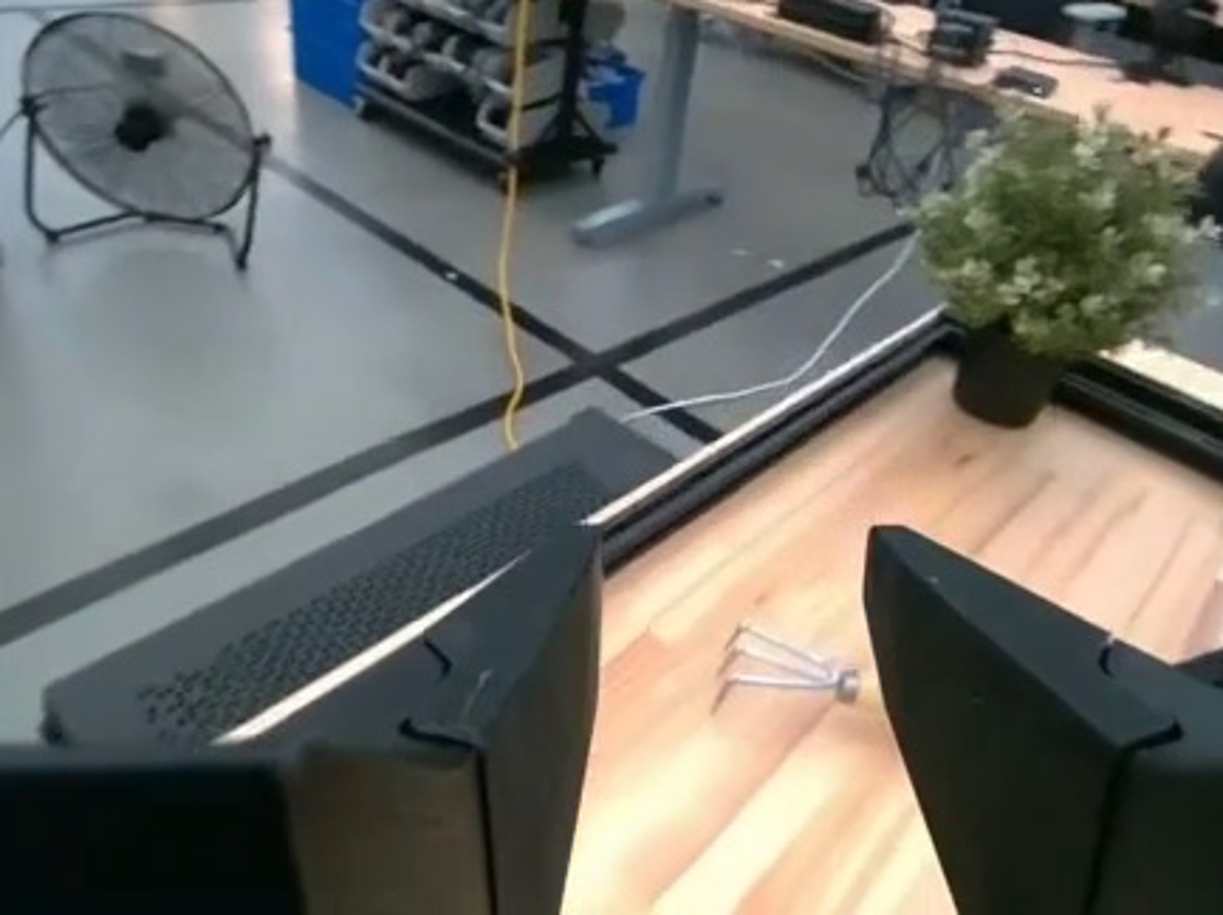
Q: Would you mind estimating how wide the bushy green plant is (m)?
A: About 0.161 m.
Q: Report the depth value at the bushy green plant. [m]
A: About 0.565 m.
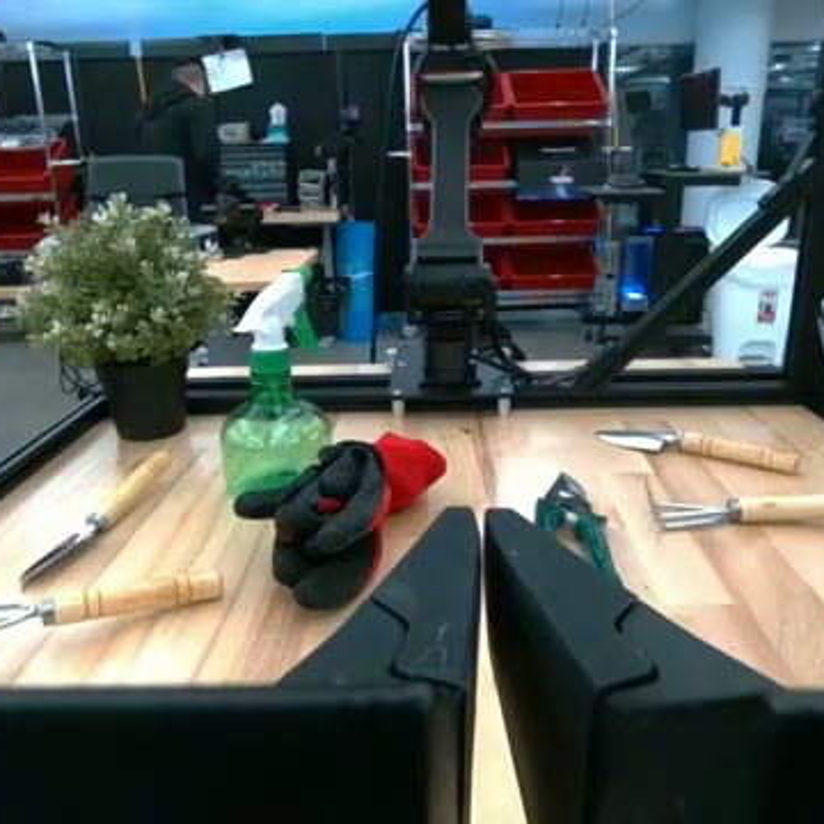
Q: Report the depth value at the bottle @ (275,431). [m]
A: About 0.520 m.
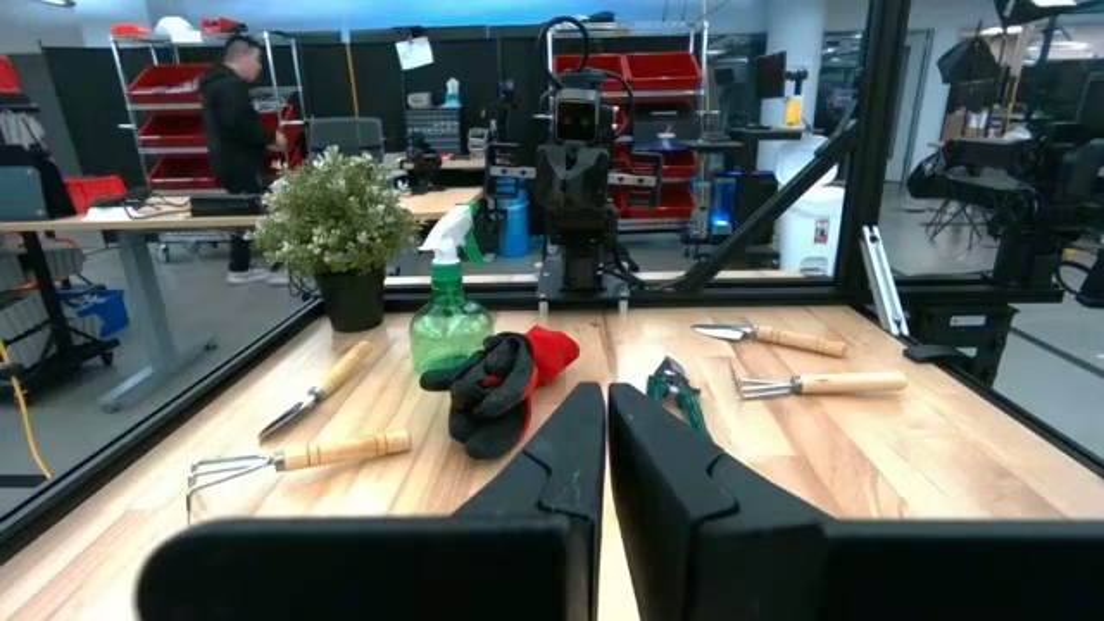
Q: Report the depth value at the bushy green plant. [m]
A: About 0.617 m.
